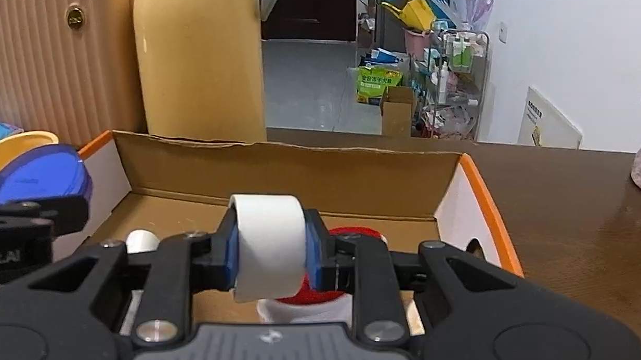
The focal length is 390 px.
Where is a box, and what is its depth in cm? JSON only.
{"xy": [400, 100], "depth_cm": 209.9}
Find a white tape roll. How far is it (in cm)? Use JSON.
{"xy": [270, 222], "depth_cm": 12.1}
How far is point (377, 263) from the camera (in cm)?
8.3
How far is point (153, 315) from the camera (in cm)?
6.1
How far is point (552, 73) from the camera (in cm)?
101.2
